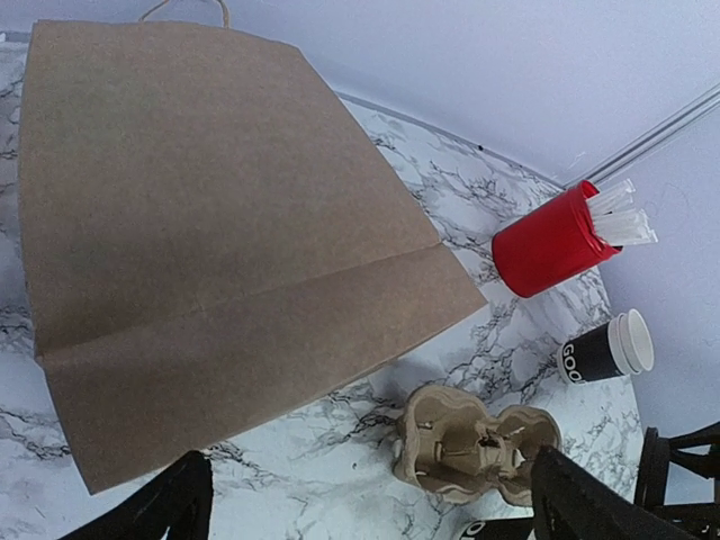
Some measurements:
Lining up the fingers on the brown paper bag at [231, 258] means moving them 7 centimetres to the left and 2 centimetres up.
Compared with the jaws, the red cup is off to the right.
